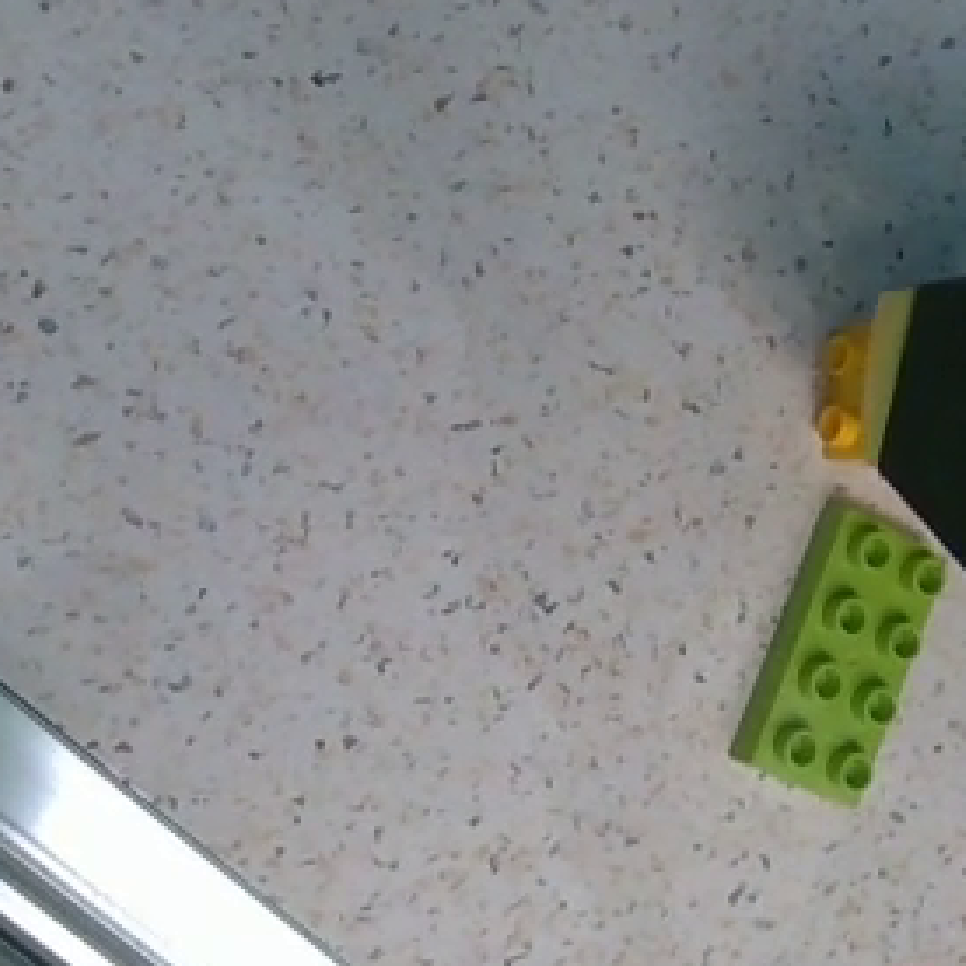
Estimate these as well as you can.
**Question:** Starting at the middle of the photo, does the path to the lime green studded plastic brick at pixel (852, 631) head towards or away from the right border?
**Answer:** towards

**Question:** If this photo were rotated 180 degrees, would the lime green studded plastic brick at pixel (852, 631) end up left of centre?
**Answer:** yes

